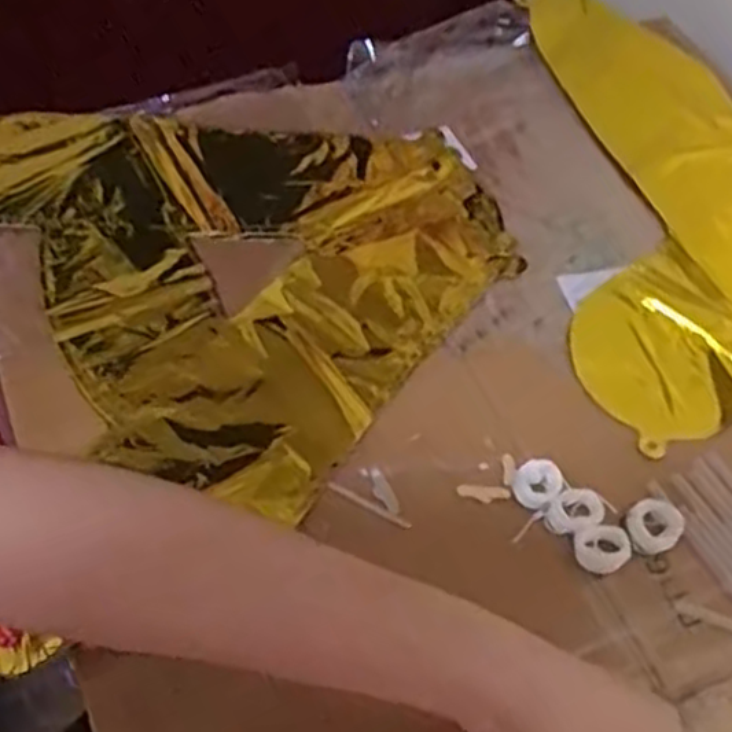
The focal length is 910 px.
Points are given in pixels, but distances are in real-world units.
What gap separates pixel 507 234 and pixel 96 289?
10.26 inches

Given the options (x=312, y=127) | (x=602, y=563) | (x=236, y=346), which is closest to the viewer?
(x=602, y=563)

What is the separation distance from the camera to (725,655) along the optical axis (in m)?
0.444

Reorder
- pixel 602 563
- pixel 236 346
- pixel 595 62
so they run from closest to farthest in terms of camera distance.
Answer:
pixel 602 563
pixel 236 346
pixel 595 62

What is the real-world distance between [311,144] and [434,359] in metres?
0.199

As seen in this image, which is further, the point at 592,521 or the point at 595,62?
the point at 595,62

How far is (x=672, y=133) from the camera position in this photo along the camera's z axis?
2.228ft

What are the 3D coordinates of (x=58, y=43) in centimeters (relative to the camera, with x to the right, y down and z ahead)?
(-30.9, -32.4, 91.6)

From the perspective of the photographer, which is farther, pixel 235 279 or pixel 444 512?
pixel 235 279

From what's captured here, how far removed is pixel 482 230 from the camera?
59.2cm

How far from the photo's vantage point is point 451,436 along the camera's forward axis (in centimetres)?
49.8

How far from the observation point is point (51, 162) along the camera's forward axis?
2.001 ft

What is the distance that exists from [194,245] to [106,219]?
0.061 meters

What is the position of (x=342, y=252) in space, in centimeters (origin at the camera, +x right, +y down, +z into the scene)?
(-1.5, -7.1, 57.3)

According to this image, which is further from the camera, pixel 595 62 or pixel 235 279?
pixel 595 62

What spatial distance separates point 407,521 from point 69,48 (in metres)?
0.690

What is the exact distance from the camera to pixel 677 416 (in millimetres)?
523

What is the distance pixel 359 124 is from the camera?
0.652 metres

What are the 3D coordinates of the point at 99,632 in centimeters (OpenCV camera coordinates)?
(-9.2, 9.2, 31.0)

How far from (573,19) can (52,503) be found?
591 millimetres

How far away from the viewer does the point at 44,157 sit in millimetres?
611

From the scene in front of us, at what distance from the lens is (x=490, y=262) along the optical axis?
22.71 inches

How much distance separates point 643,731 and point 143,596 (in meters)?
0.201
